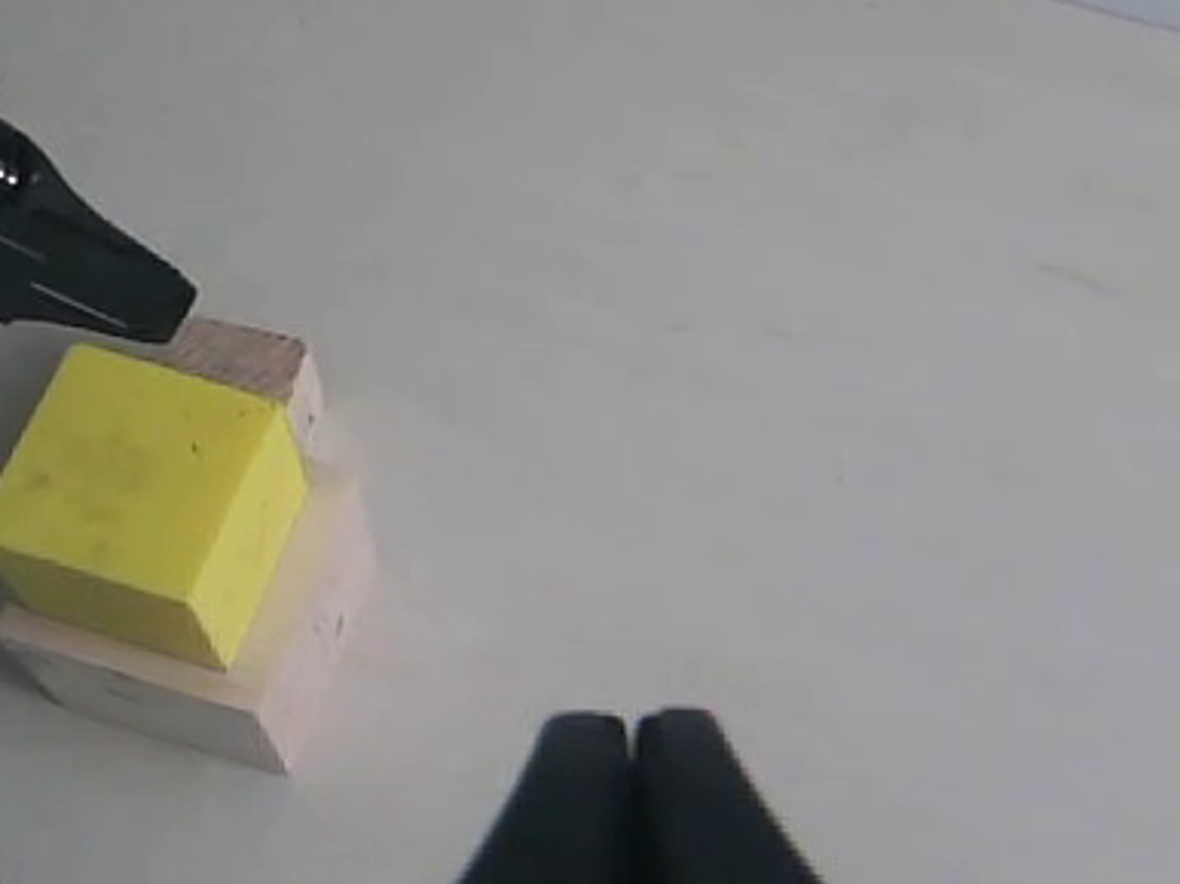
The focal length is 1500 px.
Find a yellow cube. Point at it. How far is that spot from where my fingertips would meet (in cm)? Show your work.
Where the fingertips would meet: at (630, 829), depth ≈ 12.0 cm
Yellow cube: at (145, 503), depth ≈ 39.3 cm
Forward = object depth - fingertip depth = 39.3 - 12.0 = 27.3 cm
Right of the fingertips ≈ -12.3 cm
Down from the fingertips ≈ -0.8 cm
Total distance = √(forward² + right² + down²) = √(27.3² + (-12.3)² + (-0.8)²) = 30.0 cm
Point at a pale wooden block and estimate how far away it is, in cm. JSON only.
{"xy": [246, 711], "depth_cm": 43.4}
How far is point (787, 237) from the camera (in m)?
0.609
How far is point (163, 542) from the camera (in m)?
0.389
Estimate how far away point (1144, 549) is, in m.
0.552
